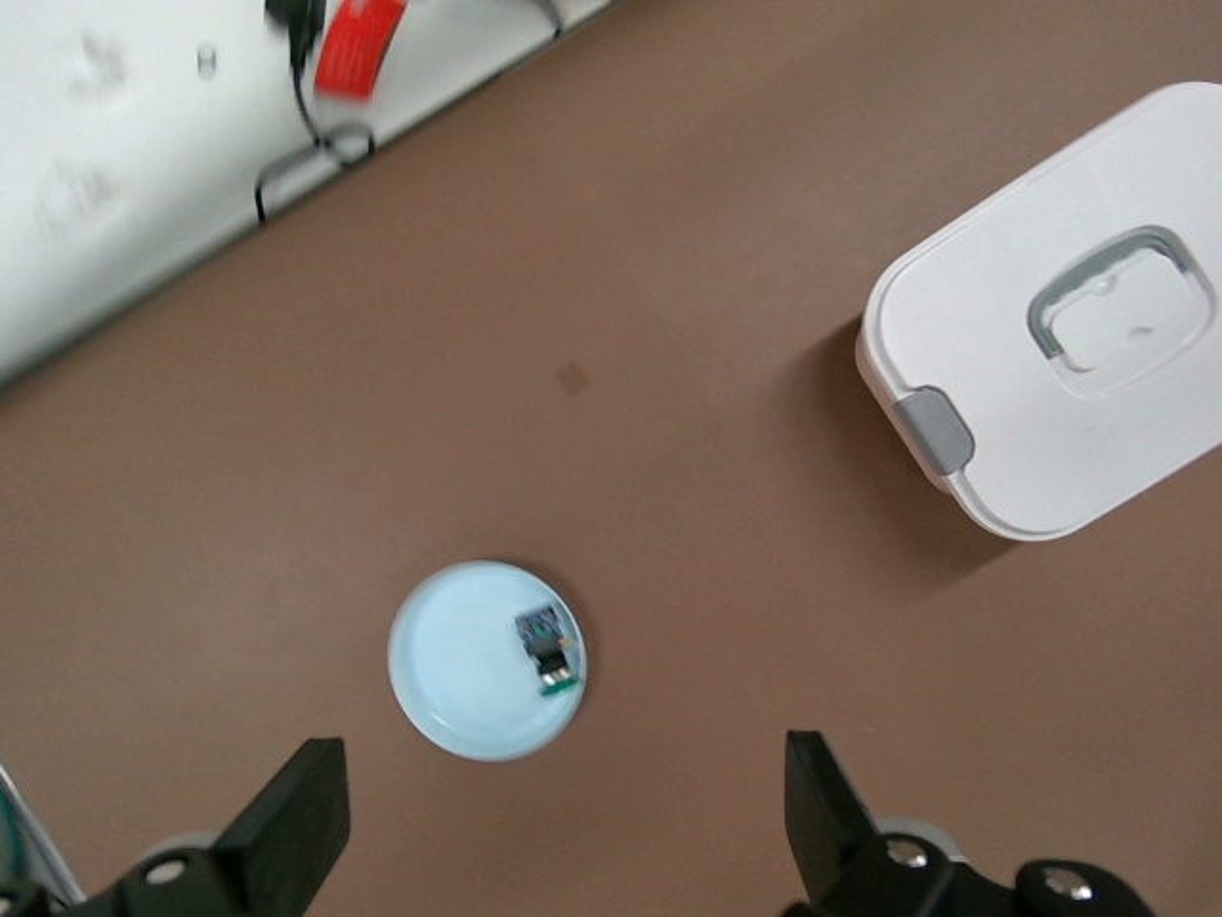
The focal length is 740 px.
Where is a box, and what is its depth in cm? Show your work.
Location: (1070, 383)
Edge pixels: (1011, 183), (1187, 463)
Span in pixels = sqrt((1187 - 1011)^2 + (463 - 183)^2) = 331 px
True span: about 23.6 cm
Distance from the camera = focal length * true span / span in pixels = 740 * 23.6 / 331 = 52.8 cm
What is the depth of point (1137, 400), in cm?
52.4
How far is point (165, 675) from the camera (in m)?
0.731
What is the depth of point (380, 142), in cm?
70.3
